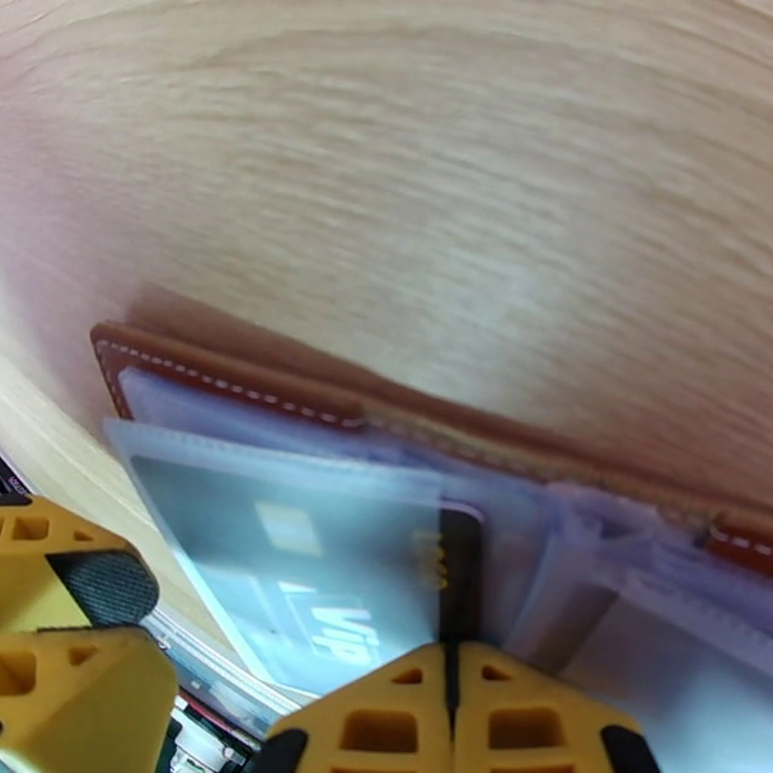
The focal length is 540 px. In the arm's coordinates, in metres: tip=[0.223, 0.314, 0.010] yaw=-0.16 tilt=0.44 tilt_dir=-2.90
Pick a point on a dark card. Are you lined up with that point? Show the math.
Dark card: at (463, 560)
Where the gripper would land: (471, 637)
Gap right in the image ≈ 0.000 m
Gap up in the image ≈ 0.033 m
Image right, in the arm's axes = (cos(yaw), sin(yaw)) = (cos(-0.16), sin(-0.16)) = (0.987, -0.159)
Image up, in the arm's axes = (-sin(yaw), cos(yaw)) = (0.159, 0.987)
Move = gap right × image right + gap up × image up = 0.000 × (0.987, -0.159) + 0.033 × (0.159, 0.987) = (0.005, 0.033) m
Goal = tip + move = (0.223, 0.314) + (0.005, 0.033) = (0.228, 0.347) m
Length of the move = √(0.005² + 0.033²) = 0.033 m
Lined up (within 0.02 m)? 0.033 ≥ 0.02, so no
